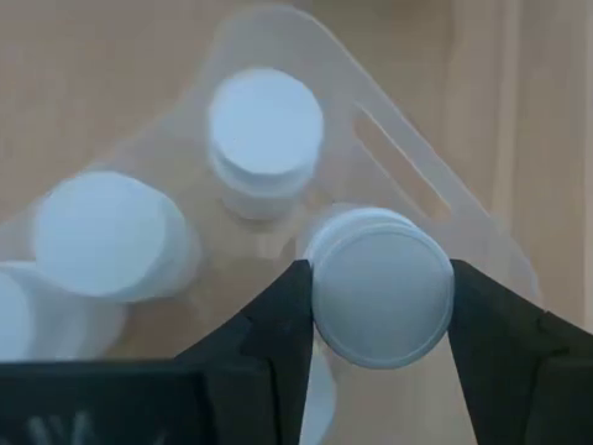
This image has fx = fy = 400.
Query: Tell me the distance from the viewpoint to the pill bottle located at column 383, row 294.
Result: The camera is 98 millimeters from the pill bottle located at column 383, row 294.
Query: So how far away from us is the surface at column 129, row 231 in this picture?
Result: It's 119 millimeters away.
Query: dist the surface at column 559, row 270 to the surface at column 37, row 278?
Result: Looks like 237 millimeters.
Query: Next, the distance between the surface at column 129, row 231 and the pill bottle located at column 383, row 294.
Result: Estimated: 74 millimeters.
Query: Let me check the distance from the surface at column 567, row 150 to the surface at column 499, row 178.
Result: 51 millimeters
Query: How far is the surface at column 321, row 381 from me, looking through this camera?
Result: Close to 118 millimeters.
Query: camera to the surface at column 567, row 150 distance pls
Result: 224 millimeters.
